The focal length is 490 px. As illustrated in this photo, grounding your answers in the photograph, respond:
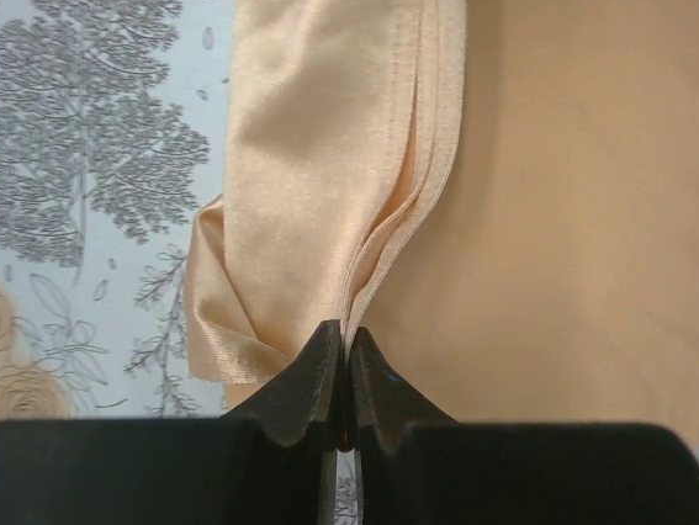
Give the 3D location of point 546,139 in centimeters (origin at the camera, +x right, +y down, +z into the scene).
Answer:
(6.7, -4.1, 16.3)

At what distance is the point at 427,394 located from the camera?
0.17 m

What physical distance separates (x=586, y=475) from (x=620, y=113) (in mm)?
164

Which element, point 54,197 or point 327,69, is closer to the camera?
point 327,69

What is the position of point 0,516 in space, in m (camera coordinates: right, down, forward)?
(-0.022, 0.016, 0.029)

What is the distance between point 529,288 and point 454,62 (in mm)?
79

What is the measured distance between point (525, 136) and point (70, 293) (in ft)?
0.57

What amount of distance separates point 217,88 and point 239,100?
16 millimetres

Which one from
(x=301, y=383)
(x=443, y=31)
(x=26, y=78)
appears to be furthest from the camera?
(x=26, y=78)

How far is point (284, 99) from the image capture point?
6.29 inches

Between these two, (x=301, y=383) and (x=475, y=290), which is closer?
(x=301, y=383)

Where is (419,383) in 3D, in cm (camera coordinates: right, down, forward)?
(2.5, 4.3, 16.8)

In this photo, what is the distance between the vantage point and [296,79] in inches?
6.24

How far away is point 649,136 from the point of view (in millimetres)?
162

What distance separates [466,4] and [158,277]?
0.465 feet

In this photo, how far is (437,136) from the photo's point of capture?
156mm

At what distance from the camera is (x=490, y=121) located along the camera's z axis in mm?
163

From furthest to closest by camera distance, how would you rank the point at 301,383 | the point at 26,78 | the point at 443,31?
the point at 26,78, the point at 443,31, the point at 301,383

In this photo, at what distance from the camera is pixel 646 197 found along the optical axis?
164 millimetres

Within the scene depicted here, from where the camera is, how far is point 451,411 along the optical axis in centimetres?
16.9

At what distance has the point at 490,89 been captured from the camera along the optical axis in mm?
163

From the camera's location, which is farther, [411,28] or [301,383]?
[411,28]

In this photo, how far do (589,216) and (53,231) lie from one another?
19.4 cm
